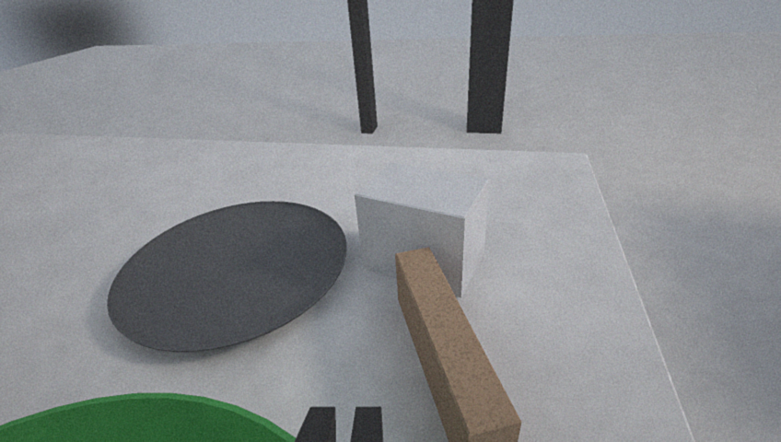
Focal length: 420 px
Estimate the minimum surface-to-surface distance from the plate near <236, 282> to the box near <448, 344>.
roughly 3.8 centimeters
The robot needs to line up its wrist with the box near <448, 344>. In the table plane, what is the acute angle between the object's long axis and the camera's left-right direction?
roughly 77°
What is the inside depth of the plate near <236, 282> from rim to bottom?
roughly 0.9 centimeters
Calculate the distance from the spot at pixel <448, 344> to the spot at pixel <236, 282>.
roughly 15.8 centimeters
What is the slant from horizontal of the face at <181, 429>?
roughly 68°
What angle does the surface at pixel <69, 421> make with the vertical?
roughly 20°
